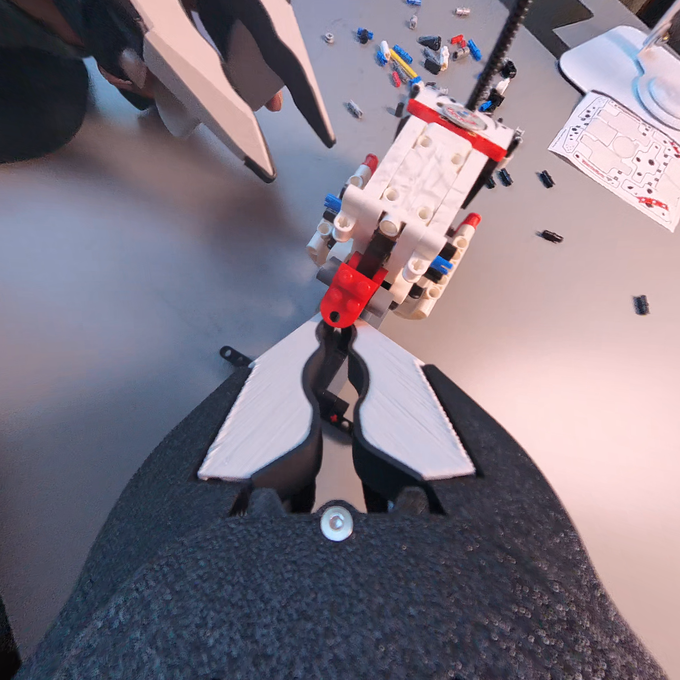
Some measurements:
**Question:** What is the distance between the camera and the red studded plate at (347, 294)?
**Answer:** about 0.113 m

**Question:** Of pixel (500, 210) and pixel (374, 202), which has the smaller depth?
**Answer:** pixel (374, 202)

**Question:** how far apart pixel (38, 432) and the red studded plate at (347, 294)
**Answer:** about 0.179 m

**Question:** Who is nearer to the camera, pixel (487, 397) or pixel (256, 422)?
**Answer:** pixel (256, 422)

**Question:** What's the distance to pixel (102, 451) from the camera position?
**Answer:** about 0.152 m

**Question:** Work out how far pixel (38, 432) is from the camera's viewpoint.
**Answer:** about 0.150 m

**Question:** How far from the camera would you say pixel (69, 490) is?
**Answer:** about 0.145 m

**Question:** How far apart, point to point, are pixel (374, 202) and pixel (500, 210)?
**Answer:** about 0.195 m

